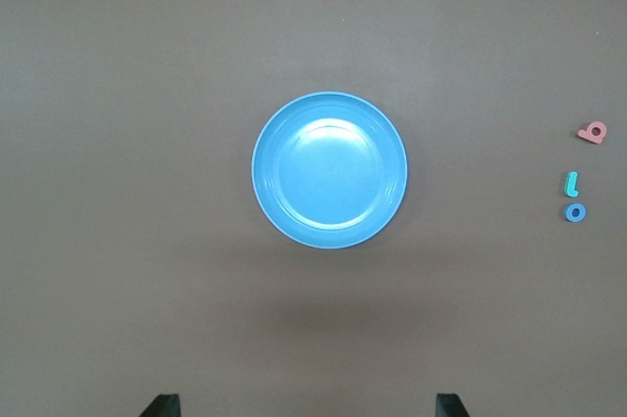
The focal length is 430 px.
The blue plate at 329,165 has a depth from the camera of 563 mm.
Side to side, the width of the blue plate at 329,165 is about 196 mm.
